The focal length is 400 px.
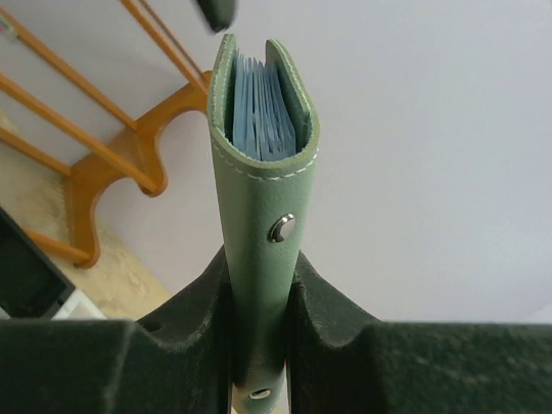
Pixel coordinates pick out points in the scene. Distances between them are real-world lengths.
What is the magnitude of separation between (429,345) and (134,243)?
0.74 meters

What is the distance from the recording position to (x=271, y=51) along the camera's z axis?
0.327 feet

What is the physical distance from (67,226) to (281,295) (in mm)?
583

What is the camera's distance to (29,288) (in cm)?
40.6

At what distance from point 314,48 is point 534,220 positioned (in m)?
0.54

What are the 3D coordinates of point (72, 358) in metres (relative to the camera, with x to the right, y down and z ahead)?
(-0.017, 0.012, 0.032)

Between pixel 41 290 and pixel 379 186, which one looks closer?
pixel 41 290

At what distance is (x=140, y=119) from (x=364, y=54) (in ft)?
1.17

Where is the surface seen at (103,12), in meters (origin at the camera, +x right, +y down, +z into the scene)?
(-0.231, -0.261, 0.526)

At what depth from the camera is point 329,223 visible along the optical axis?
734mm

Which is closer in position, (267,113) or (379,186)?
(267,113)

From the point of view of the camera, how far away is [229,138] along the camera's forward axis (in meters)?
0.09

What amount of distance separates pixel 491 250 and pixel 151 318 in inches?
33.48

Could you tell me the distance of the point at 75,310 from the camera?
1.350 feet

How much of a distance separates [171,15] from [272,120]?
0.58 m

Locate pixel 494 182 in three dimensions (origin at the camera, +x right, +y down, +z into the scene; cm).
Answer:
(39.2, -4.4, 72.9)

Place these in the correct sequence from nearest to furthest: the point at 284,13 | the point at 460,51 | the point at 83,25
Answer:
the point at 83,25
the point at 284,13
the point at 460,51

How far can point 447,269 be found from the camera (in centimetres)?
80.9

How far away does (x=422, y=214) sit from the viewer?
0.74 meters

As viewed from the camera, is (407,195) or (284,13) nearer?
(284,13)

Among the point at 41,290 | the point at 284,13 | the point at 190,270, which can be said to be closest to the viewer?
the point at 41,290

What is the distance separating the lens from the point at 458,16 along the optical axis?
1.949 ft

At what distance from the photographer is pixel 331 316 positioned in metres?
0.08
